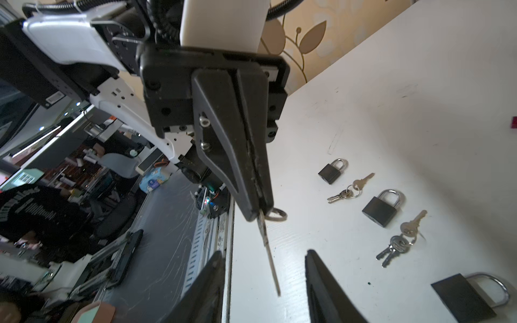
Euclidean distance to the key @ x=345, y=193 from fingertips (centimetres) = 24
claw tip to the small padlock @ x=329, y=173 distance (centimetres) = 27
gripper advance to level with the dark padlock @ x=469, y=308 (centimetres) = 2
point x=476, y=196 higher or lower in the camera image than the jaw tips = higher
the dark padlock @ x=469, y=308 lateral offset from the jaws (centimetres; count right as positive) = +18
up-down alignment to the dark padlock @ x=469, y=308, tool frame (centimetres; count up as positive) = -10
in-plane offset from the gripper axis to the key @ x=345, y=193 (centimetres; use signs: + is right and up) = [+14, -10]
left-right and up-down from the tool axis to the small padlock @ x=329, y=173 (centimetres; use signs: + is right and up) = [+12, -9]
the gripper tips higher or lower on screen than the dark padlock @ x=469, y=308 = higher
